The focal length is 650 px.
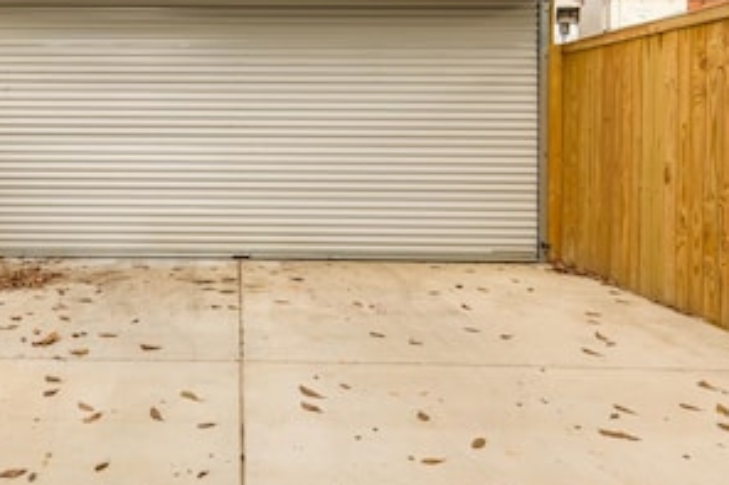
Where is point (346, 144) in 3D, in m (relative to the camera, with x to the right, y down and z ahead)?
(-0.21, -0.94, 6.07)

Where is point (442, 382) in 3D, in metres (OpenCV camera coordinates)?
(0.32, 0.63, 3.32)

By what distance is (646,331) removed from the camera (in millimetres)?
4411

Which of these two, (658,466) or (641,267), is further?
(641,267)

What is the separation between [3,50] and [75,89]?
769 millimetres

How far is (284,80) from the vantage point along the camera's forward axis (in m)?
5.87

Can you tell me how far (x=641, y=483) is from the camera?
8.32 ft

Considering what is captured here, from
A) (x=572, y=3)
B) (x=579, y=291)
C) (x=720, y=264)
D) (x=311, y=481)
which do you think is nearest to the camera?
(x=311, y=481)

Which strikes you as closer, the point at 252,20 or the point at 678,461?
the point at 678,461

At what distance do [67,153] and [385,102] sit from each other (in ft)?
9.92

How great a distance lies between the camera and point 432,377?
11.1ft

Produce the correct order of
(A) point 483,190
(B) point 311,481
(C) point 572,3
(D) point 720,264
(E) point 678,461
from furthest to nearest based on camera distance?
(C) point 572,3
(A) point 483,190
(D) point 720,264
(E) point 678,461
(B) point 311,481

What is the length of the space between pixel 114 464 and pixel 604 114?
15.5 ft

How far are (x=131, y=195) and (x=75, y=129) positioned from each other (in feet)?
2.71

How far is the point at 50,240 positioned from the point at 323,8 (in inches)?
133

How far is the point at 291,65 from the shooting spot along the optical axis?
586 cm

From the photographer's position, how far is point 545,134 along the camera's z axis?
638cm

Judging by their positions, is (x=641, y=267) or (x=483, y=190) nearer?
(x=641, y=267)

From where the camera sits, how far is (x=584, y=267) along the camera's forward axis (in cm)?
609

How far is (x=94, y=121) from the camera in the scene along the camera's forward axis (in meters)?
5.57

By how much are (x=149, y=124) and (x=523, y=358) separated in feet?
12.4

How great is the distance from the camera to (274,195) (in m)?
6.05

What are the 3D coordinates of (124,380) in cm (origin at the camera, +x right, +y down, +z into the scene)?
(-115, 65, 301)
